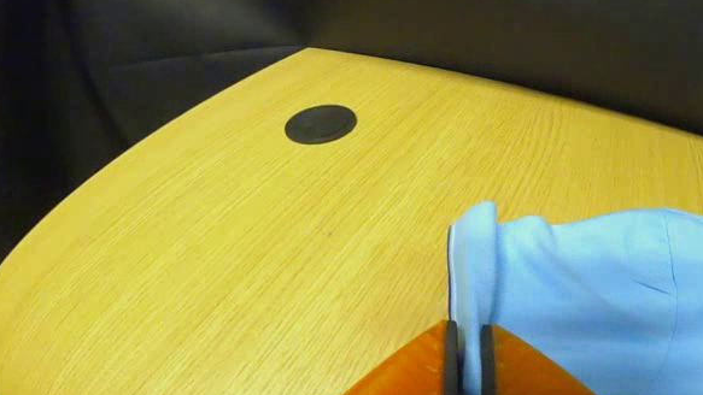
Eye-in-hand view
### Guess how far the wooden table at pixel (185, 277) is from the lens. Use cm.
18.4 cm

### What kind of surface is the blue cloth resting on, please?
It is resting on a light, wood-grained tabletop.

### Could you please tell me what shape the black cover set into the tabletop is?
The black cover is round.

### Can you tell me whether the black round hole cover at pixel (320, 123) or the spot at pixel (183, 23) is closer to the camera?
the black round hole cover at pixel (320, 123)

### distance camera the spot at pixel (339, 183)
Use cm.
21.8 cm

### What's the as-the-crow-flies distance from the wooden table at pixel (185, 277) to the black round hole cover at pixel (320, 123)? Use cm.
14.6 cm

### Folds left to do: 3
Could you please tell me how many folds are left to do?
There are 3 folds left to do.

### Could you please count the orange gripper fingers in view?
There are two orange gripper fingers in view.

